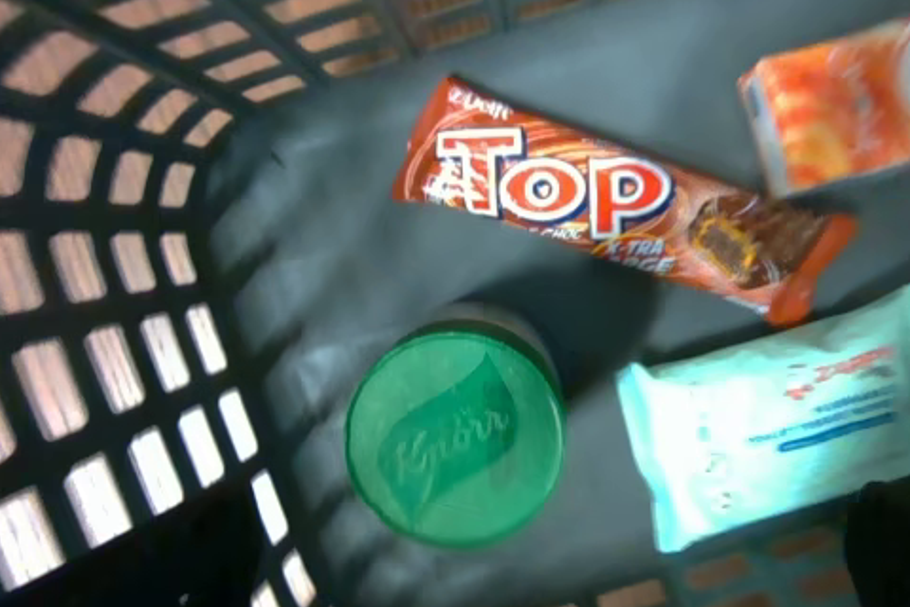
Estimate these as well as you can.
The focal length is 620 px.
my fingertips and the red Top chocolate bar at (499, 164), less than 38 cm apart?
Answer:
yep
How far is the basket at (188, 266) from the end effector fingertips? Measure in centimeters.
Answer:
approx. 20 cm
